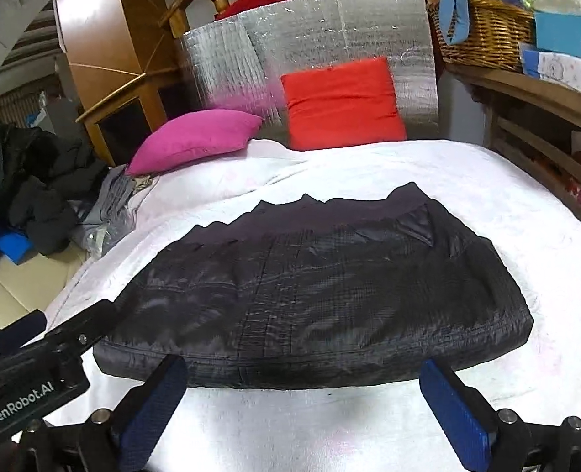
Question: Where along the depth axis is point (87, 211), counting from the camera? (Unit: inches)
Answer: Approx. 25.1 inches.

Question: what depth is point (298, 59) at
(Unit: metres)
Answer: Approx. 0.882 metres.

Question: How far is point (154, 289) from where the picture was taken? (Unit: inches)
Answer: Approx. 13.7 inches.

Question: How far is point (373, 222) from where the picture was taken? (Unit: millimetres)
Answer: Approx. 356 millimetres.

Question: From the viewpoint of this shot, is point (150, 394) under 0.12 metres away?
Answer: Yes.

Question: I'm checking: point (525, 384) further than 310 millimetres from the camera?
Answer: No.

